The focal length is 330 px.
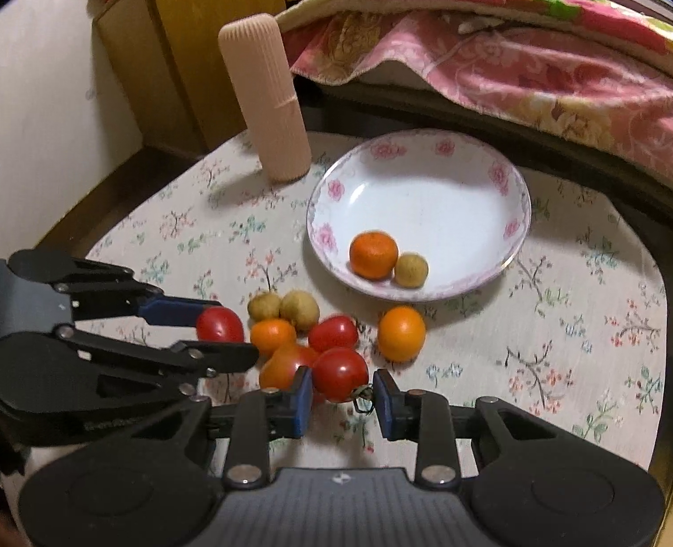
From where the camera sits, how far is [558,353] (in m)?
0.188

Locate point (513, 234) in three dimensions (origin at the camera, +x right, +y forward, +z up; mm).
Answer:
(130, 217, 31)

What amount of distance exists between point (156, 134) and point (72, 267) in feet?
3.057

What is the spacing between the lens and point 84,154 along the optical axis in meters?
0.796

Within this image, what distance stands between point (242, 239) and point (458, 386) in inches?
9.31

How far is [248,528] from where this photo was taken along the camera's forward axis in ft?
0.128

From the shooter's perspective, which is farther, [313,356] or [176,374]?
[313,356]

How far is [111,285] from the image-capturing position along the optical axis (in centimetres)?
15.3

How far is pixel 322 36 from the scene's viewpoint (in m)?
0.298

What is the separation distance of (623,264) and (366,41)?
336 millimetres

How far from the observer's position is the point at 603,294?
20.6 cm

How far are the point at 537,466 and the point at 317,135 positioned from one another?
0.411m

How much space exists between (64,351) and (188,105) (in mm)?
736

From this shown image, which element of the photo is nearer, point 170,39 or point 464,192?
point 464,192

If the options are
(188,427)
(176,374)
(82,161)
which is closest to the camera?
(188,427)

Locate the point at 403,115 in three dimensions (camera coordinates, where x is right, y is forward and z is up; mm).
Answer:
(71, 320, 171)

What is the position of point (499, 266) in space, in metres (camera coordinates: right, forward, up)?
(0.109, 0.202, 0.006)

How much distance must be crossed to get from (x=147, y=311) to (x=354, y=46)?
1.053ft

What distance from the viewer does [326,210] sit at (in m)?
0.289

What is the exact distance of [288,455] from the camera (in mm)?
182

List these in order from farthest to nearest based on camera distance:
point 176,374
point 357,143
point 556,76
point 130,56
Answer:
point 130,56 > point 357,143 > point 556,76 > point 176,374

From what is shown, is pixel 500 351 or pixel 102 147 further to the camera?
pixel 102 147

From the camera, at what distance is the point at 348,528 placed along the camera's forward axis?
1.58 inches
